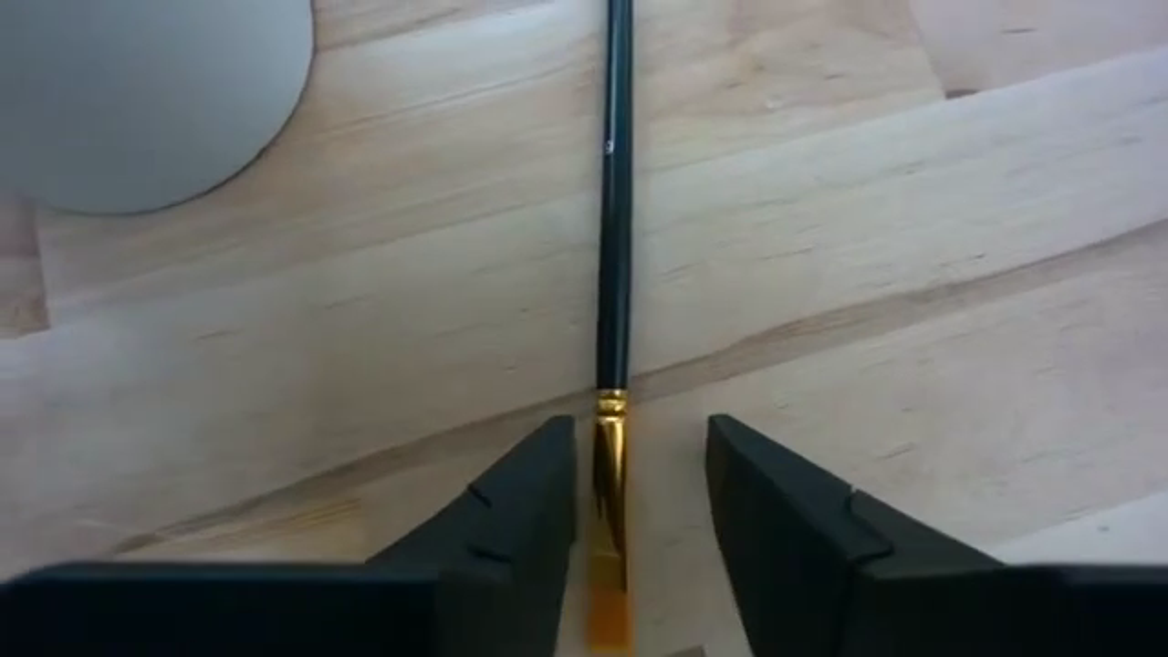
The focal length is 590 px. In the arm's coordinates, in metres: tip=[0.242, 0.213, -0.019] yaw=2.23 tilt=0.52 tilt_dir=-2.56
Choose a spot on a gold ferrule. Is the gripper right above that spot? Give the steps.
Gold ferrule: at (608, 448)
Going straight down, the gripper lands at: (638, 437)
Error right in the picture ≈ -0.006 m
Error up in the picture ≈ -0.002 m
Picture right, in the arm's axes = (cos(yaw), sin(yaw)) = (cos(2.23), sin(2.23)) = (-0.612, 0.790)
Picture up, in the arm's axes = (-sin(yaw), cos(yaw)) = (-0.790, -0.612)
Move = error right × picture right + error up × picture up = -0.006 × (-0.612, 0.790) + (-0.002) × (-0.790, -0.612) = (0.005, -0.004) m
Goal = tip + move = (0.242, 0.213) + (0.005, -0.004) = (0.247, 0.209) m
Distance to move = √(0.005² + (-0.004)²) = 0.006 m
Lined up (within 0.02 m)? 0.006 < 0.02, so yes
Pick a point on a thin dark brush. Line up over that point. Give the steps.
Thin dark brush: at (614, 218)
Going straight down, the gripper lands at: (638, 437)
Error right in the picture ≈ -0.005 m
Error up in the picture ≈ 0.046 m
Picture right, in the arm's axes = (cos(yaw), sin(yaw)) = (cos(2.23), sin(2.23)) = (-0.612, 0.790)
Picture up, in the arm's axes = (-sin(yaw), cos(yaw)) = (-0.790, -0.612)
Move = error right × picture right + error up × picture up = -0.005 × (-0.612, 0.790) + 0.046 × (-0.790, -0.612) = (-0.033, -0.032) m
Goal = tip + move = (0.242, 0.213) + (-0.033, -0.032) = (0.209, 0.181) m
Distance to move = √((-0.033)² + (-0.032)²) = 0.046 m
Lined up to begin with (within 0.02 m)? 0.046 ≥ 0.02, so no
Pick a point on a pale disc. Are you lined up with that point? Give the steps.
Pale disc: at (148, 92)
Going straight down, the gripper lands at: (638, 437)
Error right in the picture ≈ -0.105 m
Error up in the picture ≈ 0.074 m
Picture right, in the arm's axes = (cos(yaw), sin(yaw)) = (cos(2.23), sin(2.23)) = (-0.612, 0.790)
Picture up, in the arm's axes = (-sin(yaw), cos(yaw)) = (-0.790, -0.612)
Move = error right × picture right + error up × picture up = -0.105 × (-0.612, 0.790) + 0.074 × (-0.790, -0.612) = (0.006, -0.128) m
Goal = tip + move = (0.242, 0.213) + (0.006, -0.128) = (0.248, 0.085) m
Distance to move = √(0.006² + (-0.128)²) = 0.128 m
Lined up (within 0.02 m)? 0.128 ≥ 0.02, so no
